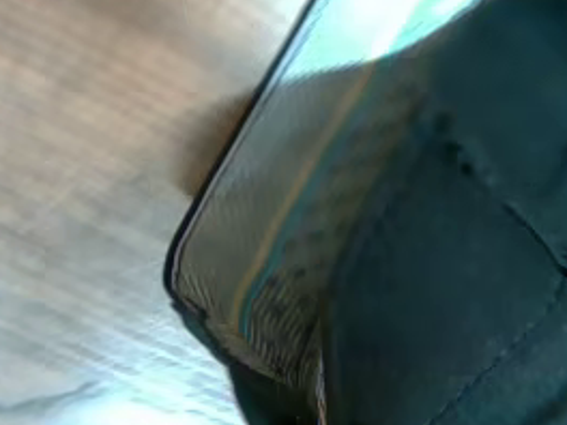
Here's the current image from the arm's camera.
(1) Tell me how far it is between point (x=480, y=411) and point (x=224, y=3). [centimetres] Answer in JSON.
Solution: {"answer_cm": 12.2}
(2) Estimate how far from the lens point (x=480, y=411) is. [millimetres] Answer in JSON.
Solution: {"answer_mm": 182}
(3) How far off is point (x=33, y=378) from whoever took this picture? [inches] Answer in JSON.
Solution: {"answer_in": 6.9}
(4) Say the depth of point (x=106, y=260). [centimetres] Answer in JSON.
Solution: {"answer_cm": 17.0}
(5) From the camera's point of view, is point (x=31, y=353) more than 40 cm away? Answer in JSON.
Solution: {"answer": false}
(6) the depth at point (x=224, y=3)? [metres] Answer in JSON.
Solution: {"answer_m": 0.157}
